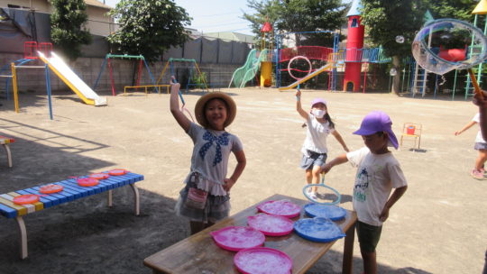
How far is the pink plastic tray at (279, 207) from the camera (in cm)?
264.1
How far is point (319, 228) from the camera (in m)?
2.27
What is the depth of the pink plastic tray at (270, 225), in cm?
233.2
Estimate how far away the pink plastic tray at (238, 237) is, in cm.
211.5
